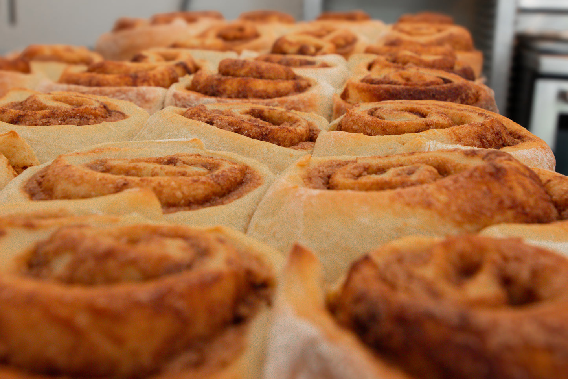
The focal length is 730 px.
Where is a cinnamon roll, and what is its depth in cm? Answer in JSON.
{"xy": [394, 200], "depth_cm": 26.1}
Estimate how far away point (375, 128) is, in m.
0.355
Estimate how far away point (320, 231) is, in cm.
26.2
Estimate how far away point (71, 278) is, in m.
0.216
